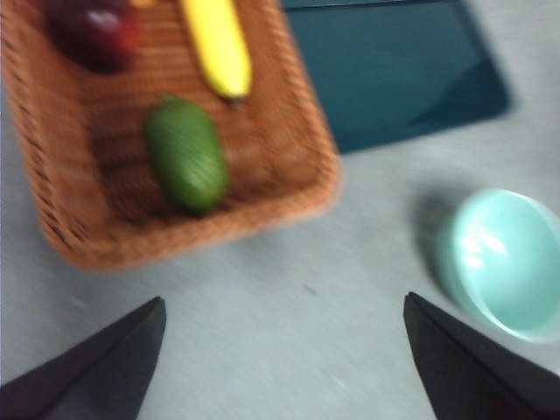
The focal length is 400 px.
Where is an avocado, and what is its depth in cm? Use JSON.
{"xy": [185, 154], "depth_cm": 26.2}
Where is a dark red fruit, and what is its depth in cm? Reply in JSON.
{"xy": [95, 33], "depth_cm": 26.7}
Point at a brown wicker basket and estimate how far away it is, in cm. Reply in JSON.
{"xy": [192, 236], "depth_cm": 25.0}
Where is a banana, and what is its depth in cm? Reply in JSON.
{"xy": [216, 45], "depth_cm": 30.8}
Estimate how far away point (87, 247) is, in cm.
23.0
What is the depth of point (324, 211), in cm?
35.1
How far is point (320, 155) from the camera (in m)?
0.29
